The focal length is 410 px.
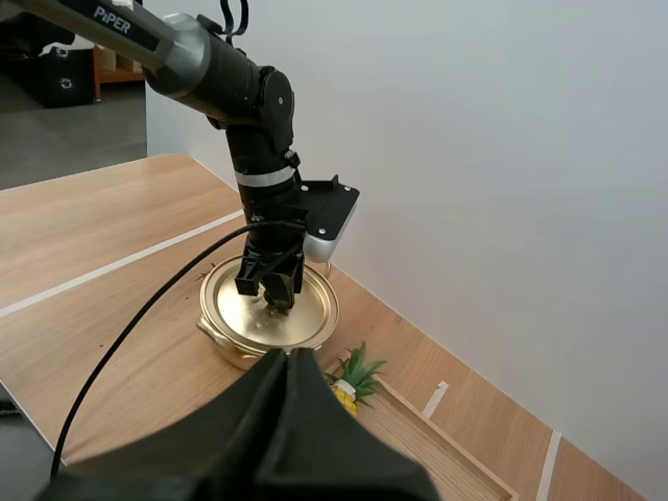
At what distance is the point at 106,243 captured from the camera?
58.7cm

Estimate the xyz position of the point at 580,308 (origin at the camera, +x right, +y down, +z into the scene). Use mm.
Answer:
(297, 66, 488)

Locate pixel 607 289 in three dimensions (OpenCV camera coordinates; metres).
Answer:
(0.314, 0.041, 0.464)

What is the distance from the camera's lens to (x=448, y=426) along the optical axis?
1.730 feet

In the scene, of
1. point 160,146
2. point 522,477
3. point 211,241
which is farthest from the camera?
point 160,146

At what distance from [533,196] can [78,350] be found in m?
0.55

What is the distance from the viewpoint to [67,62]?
194.6 centimetres

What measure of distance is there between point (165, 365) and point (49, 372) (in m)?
0.12

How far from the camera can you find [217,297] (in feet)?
1.59

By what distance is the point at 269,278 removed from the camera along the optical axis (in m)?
0.45

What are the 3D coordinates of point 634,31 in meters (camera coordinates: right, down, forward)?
(0.273, -0.204, 0.368)

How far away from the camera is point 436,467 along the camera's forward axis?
0.47m

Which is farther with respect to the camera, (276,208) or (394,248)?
(394,248)

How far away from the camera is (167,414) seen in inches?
17.00

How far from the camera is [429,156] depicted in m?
0.53

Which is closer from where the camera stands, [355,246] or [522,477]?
[522,477]

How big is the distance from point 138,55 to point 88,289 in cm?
35.5

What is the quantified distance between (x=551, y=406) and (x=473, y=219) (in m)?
0.29

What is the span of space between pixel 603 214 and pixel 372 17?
0.36 metres

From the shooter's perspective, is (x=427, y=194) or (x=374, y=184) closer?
(x=427, y=194)

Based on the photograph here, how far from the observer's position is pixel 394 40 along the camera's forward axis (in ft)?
1.63

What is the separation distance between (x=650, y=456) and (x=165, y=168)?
2.881ft

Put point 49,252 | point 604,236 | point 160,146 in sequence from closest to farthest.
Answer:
point 604,236, point 49,252, point 160,146
